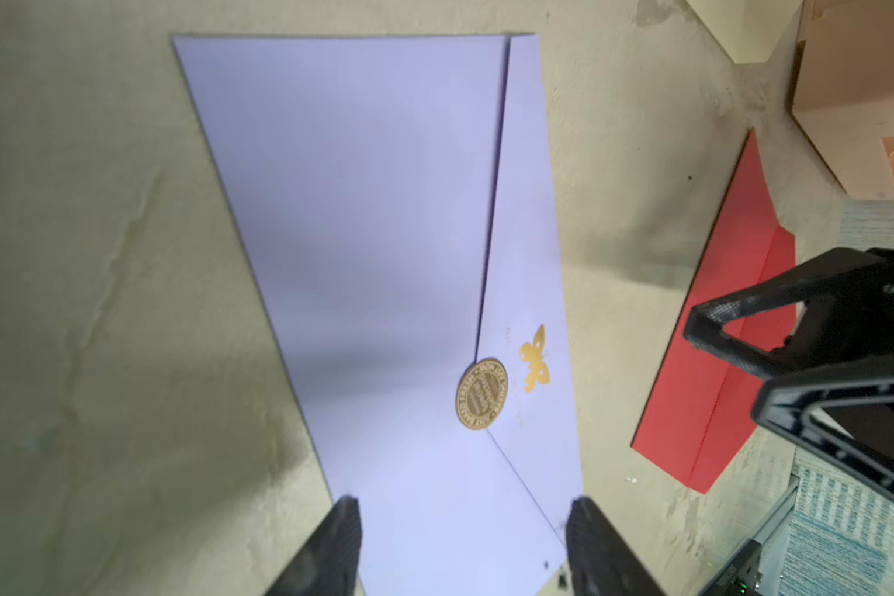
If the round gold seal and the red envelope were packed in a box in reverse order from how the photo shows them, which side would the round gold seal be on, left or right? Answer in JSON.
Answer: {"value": "right"}
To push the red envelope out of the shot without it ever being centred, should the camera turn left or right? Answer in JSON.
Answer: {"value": "left"}
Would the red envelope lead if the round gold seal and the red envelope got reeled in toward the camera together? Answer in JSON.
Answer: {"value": "no"}
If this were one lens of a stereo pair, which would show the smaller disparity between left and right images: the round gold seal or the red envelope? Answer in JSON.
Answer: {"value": "the red envelope"}
